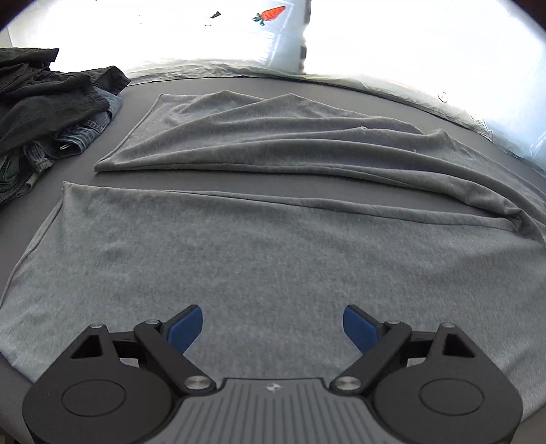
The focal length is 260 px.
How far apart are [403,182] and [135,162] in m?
0.364

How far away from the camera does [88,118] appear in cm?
32.9

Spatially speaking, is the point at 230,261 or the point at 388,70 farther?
the point at 388,70

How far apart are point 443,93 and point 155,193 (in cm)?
68.4

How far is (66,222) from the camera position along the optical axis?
0.838 ft

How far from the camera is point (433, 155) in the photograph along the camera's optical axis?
13.71 inches

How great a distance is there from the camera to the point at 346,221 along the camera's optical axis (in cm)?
26.8

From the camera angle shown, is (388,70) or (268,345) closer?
(268,345)

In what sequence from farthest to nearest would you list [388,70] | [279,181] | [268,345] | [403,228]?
[388,70] > [279,181] > [403,228] > [268,345]

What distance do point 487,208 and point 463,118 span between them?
36.9cm

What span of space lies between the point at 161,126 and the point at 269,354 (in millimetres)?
383

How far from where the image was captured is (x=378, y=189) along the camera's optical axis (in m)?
0.297

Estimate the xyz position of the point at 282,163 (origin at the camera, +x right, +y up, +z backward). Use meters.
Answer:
(0.014, 0.108, -0.310)

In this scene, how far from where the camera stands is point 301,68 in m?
0.476

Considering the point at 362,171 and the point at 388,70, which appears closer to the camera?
the point at 362,171

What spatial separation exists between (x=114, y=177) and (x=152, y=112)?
0.628 feet

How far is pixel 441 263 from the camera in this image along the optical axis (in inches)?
9.60

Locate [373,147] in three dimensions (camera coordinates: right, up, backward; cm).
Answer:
(14.2, 14.2, -31.8)

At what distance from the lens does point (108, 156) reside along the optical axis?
1.070ft

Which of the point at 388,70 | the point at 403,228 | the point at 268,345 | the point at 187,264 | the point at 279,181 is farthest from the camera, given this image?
the point at 388,70

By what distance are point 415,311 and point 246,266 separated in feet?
0.557

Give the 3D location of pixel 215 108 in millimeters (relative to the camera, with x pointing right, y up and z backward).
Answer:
(-100, 246, -394)

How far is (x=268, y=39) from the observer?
1.389 feet
